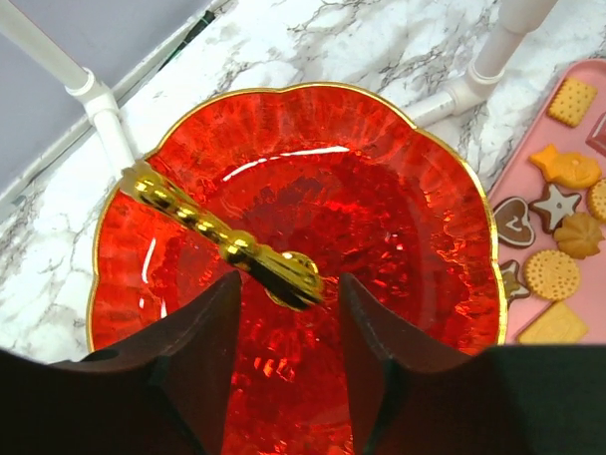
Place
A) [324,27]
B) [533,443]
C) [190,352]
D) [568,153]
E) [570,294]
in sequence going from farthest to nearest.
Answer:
[324,27] > [568,153] > [570,294] > [190,352] > [533,443]

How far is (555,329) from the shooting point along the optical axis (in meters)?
0.35

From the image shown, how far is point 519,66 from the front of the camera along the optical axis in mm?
415

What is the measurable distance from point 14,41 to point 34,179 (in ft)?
0.55

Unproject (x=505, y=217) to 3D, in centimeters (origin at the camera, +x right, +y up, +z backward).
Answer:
(19.6, 1.0, -37.4)

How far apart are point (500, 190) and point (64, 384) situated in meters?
0.41

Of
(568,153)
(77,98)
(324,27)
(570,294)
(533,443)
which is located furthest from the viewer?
(324,27)

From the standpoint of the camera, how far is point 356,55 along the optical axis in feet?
1.44

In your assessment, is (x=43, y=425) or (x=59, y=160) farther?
(x=59, y=160)

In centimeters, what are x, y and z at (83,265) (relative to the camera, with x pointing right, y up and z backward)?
(-23.7, -4.1, -42.0)

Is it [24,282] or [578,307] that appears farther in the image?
[24,282]

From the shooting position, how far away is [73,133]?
46.0cm

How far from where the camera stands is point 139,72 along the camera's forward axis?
0.47 m

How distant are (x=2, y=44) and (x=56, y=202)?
0.16 m

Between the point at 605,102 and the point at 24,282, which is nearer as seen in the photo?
the point at 605,102

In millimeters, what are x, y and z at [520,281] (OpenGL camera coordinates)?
(204, -51, -361)

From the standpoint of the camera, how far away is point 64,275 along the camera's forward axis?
0.42 meters

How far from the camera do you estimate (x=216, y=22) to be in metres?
0.47

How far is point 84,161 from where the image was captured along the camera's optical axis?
1.469 ft

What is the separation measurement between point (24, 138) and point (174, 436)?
48.0 centimetres

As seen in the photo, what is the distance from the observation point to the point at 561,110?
388 millimetres

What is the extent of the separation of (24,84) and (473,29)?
18.73 inches

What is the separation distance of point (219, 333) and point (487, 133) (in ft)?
1.27
